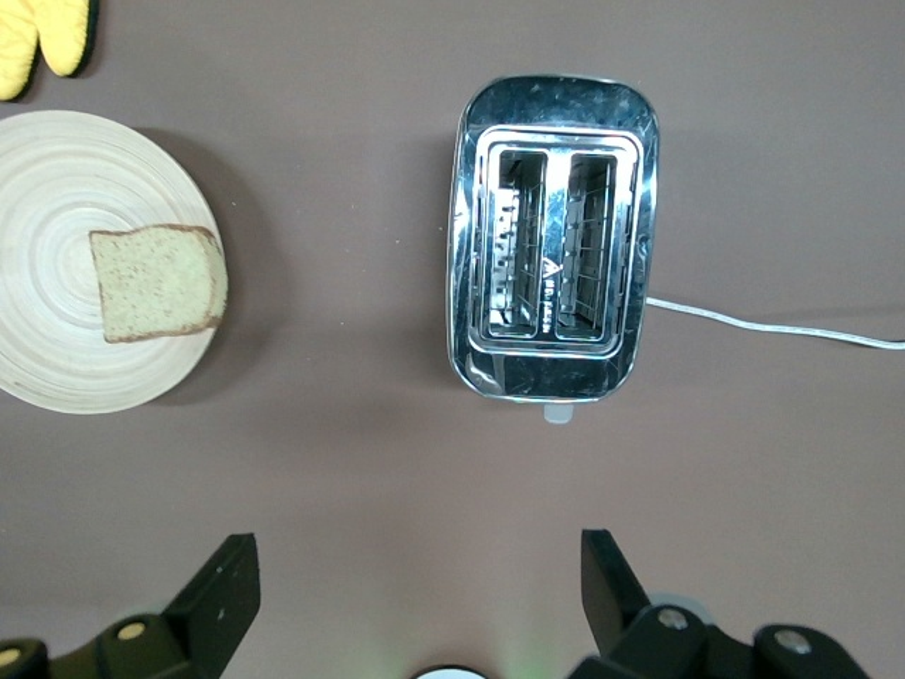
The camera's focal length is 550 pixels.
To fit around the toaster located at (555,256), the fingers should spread 15.3 cm.
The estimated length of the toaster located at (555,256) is 24.2 cm.
